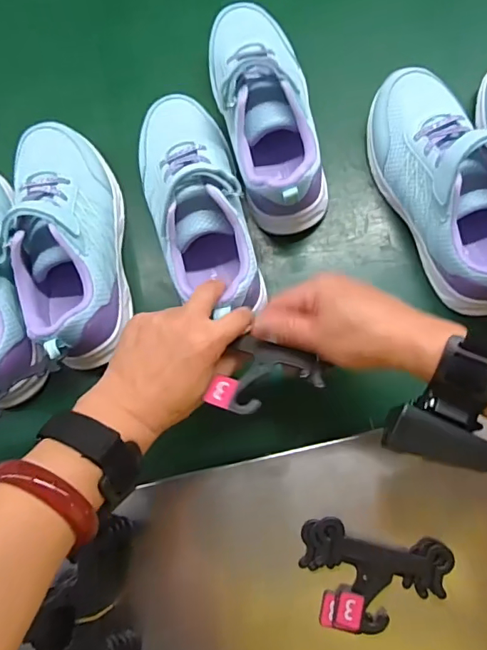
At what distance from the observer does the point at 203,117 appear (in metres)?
0.46

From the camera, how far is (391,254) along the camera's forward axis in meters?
0.45

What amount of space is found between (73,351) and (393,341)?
0.27 metres

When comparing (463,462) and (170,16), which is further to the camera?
(170,16)

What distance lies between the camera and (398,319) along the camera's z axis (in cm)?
30.1

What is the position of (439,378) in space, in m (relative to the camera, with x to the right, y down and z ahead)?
(0.119, 0.032, 0.285)

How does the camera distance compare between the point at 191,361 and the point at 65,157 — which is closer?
the point at 191,361

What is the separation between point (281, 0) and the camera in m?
0.56

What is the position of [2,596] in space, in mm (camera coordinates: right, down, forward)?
(-116, 132, 247)

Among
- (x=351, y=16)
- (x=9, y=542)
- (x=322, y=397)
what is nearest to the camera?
(x=9, y=542)

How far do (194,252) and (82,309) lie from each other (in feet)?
0.34

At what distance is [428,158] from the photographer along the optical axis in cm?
40.2

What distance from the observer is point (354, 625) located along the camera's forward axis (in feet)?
1.19

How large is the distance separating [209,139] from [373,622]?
430mm

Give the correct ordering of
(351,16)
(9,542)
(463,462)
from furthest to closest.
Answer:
(351,16) > (463,462) > (9,542)

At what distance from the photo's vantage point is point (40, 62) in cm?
59.3

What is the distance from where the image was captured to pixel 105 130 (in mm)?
523

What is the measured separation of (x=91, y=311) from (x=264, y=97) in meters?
0.25

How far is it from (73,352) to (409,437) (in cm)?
28.0

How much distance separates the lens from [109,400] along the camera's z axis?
32.9cm

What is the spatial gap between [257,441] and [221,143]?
28.4cm

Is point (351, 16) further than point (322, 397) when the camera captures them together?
Yes

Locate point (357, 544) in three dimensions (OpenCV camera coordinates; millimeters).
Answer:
(90, 172, 377)
